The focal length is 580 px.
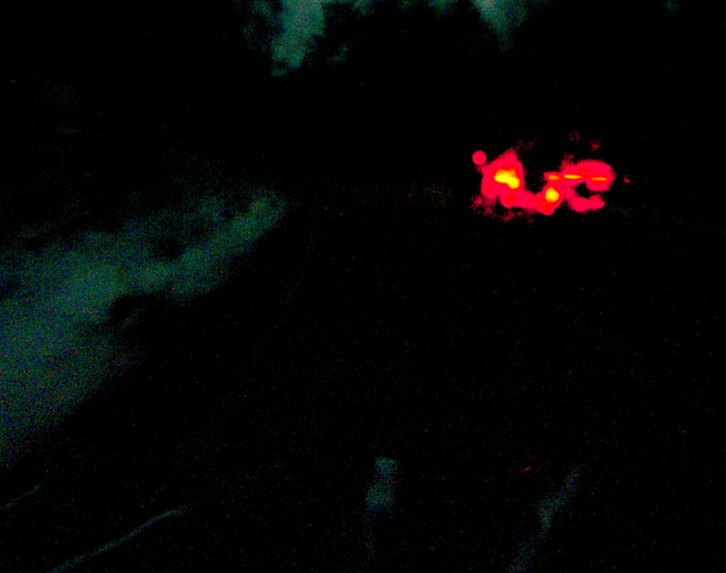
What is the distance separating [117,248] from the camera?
816 centimetres

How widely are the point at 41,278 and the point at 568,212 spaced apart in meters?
6.47

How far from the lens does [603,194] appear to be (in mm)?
7789

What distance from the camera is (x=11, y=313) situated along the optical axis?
18.6ft

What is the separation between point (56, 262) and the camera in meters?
6.88

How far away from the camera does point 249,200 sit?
70.2 feet

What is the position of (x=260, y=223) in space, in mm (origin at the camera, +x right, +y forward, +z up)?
(-2835, 16174, 1765)

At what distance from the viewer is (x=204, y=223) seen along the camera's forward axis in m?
13.1

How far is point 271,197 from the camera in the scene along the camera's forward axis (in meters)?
28.0

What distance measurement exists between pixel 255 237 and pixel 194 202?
2.41 m

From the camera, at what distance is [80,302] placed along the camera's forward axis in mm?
6444

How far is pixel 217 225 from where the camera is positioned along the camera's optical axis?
13.7 m

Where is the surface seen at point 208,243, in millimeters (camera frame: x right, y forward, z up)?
(-3027, 11589, 861)

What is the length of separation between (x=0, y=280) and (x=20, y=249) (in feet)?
2.90

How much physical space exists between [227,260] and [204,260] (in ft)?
1.25

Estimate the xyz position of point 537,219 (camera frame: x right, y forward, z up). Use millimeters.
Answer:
(2431, 7919, 931)
